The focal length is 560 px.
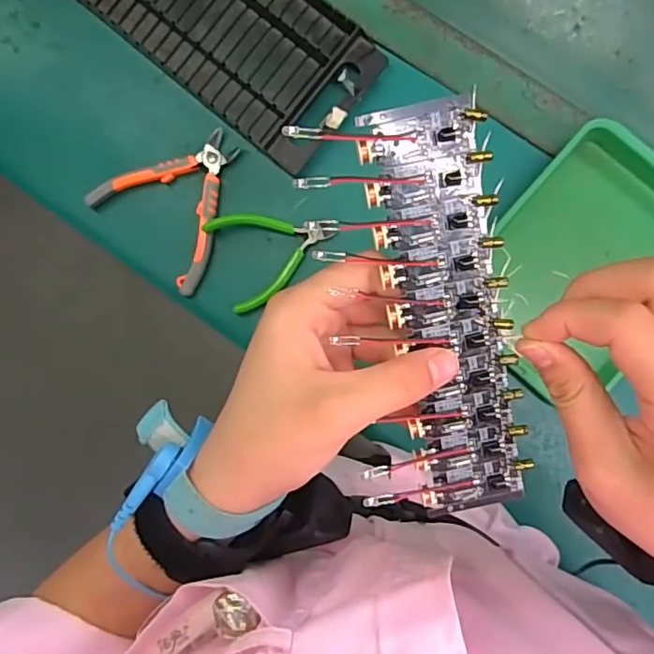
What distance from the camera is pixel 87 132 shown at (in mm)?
579

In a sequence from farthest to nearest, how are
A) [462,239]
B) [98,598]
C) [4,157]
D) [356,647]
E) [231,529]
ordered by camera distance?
1. [4,157]
2. [98,598]
3. [231,529]
4. [462,239]
5. [356,647]

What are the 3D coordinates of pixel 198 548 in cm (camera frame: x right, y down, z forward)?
(-5.4, 9.2, 23.4)

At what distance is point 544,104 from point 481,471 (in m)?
0.403

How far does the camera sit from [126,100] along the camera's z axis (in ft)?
1.823

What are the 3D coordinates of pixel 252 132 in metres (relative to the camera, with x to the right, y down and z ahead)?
(-0.069, -0.181, 0.522)

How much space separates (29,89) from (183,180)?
188mm

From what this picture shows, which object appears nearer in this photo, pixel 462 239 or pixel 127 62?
pixel 462 239

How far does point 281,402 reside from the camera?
0.207 metres

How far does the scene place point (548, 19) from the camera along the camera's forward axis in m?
0.523

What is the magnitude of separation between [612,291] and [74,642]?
0.274m

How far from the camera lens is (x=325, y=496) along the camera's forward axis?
0.278m

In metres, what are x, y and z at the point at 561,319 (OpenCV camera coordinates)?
(0.083, -0.002, 0.198)

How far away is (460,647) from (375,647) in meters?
0.028

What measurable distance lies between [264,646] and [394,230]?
0.516 ft

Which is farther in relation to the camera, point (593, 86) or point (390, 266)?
point (593, 86)

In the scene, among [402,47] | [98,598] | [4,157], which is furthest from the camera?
[4,157]

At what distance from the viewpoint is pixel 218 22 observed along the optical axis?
53.3cm

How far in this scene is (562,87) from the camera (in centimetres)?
52.2

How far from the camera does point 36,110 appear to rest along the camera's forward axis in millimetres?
572

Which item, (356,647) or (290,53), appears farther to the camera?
(290,53)

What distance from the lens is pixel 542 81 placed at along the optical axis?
0.523 metres

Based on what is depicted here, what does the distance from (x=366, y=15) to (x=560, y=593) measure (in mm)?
489
